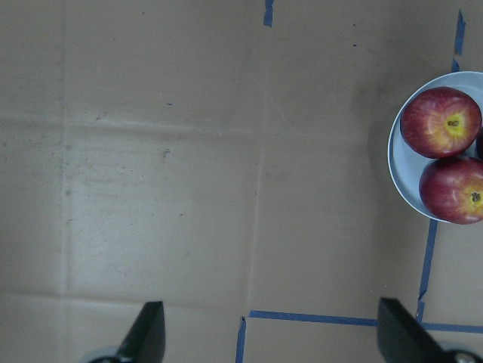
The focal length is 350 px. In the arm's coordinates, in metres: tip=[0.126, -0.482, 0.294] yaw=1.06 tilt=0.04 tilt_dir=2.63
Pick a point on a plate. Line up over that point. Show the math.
Plate: at (406, 162)
Where the gripper would land: (254, 213)
Gap right in the image ≈ 0.189 m
Gap up in the image ≈ 0.061 m
Image right, in the arm's axes = (cos(yaw), sin(yaw)) = (cos(1.06), sin(1.06)) = (0.489, 0.872)
Image up, in the arm's axes = (-sin(yaw), cos(yaw)) = (-0.872, 0.489)
Move = gap right × image right + gap up × image up = 0.189 × (0.489, 0.872) + 0.061 × (-0.872, 0.489) = (0.039, 0.195) m
Target = tip + move = (0.126, -0.482) + (0.039, 0.195) = (0.165, -0.287) m
Length of the move = √(0.039² + 0.195²) = 0.199 m
Already lined up (within 0.02 m)? 0.199 ≥ 0.02, so no
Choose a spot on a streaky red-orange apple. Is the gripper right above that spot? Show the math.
Streaky red-orange apple: at (441, 119)
Where the gripper would land: (254, 213)
Gap right in the image ≈ 0.197 m
Gap up in the image ≈ 0.107 m
Image right, in the arm's axes = (cos(yaw), sin(yaw)) = (cos(1.06), sin(1.06)) = (0.489, 0.872)
Image up, in the arm's axes = (-sin(yaw), cos(yaw)) = (-0.872, 0.489)
Move = gap right × image right + gap up × image up = 0.197 × (0.489, 0.872) + 0.107 × (-0.872, 0.489) = (0.003, 0.224) m
Target = tip + move = (0.126, -0.482) + (0.003, 0.224) = (0.129, -0.258) m
Length of the move = √(0.003² + 0.224²) = 0.224 m
Lined up (within 0.02 m)? 0.224 ≥ 0.02, so no
